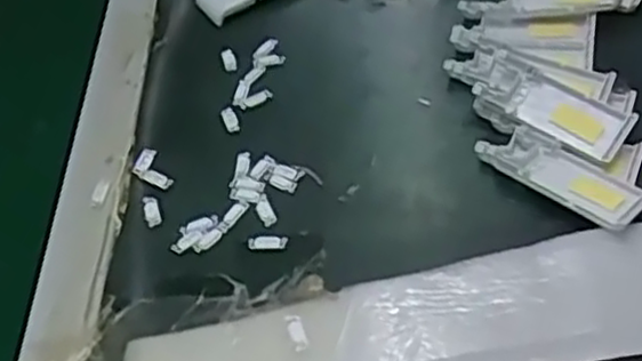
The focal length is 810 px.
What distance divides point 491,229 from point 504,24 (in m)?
0.187

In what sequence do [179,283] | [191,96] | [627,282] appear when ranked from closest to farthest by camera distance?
[627,282] < [179,283] < [191,96]

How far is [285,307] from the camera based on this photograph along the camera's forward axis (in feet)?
1.528

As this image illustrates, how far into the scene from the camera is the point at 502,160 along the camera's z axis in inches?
19.92

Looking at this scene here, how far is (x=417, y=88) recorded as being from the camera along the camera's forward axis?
1.902ft

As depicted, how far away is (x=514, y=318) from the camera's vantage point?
435 millimetres

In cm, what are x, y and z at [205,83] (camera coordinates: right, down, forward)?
(-8.3, -7.1, 62.2)

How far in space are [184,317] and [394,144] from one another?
178 millimetres

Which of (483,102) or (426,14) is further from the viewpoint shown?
(426,14)

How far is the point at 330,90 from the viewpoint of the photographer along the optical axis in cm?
59.6

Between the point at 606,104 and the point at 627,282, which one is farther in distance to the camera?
the point at 606,104

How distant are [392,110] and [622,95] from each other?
0.159 meters

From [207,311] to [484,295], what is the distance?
0.162 m

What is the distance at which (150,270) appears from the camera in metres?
0.513

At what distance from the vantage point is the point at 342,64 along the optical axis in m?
0.614

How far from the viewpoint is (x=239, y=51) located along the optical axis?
25.25 inches

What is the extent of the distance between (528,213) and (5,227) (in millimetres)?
345

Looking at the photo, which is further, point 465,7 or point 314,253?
point 465,7

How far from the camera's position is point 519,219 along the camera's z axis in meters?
0.494

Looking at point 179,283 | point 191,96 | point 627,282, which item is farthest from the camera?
point 191,96

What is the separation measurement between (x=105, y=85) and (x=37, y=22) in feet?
0.353

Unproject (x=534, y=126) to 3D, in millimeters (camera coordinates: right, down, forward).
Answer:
(141, -36, 522)

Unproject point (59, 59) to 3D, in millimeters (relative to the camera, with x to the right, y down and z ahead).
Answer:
(-195, -91, 659)
